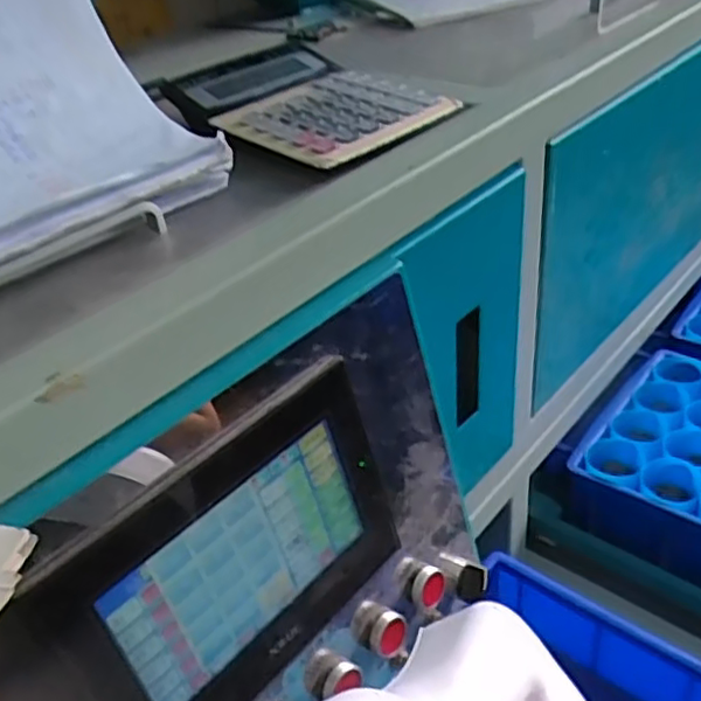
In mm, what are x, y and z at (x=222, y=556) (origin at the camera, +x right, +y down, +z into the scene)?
(-66, 106, 371)

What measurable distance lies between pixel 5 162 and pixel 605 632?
620 mm

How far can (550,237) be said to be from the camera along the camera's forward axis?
0.633 metres

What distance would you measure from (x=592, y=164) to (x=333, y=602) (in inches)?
17.51

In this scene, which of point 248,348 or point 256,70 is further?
point 256,70

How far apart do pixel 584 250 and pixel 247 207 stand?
0.369 m

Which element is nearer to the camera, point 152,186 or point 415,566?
point 152,186

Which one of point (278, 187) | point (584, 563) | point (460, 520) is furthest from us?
point (584, 563)

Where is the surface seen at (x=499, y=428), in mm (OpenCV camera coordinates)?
(140, 73, 680)

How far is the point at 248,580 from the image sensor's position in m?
0.386

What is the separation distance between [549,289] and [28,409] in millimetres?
498

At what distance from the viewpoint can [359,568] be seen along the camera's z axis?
0.443 metres

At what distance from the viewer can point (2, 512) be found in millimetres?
300

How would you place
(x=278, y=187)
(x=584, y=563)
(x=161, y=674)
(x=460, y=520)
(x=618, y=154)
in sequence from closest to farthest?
(x=161, y=674), (x=278, y=187), (x=460, y=520), (x=618, y=154), (x=584, y=563)

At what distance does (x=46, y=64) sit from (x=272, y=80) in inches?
7.24

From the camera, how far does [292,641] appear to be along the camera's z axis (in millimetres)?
411

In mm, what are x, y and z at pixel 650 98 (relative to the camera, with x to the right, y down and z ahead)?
(293, -246, 705)

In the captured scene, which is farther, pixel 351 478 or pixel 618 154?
pixel 618 154

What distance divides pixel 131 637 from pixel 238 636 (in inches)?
2.61

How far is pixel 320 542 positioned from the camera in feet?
1.377

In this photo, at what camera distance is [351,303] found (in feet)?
1.368

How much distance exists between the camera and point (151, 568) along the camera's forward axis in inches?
13.51

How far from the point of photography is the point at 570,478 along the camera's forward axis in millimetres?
818
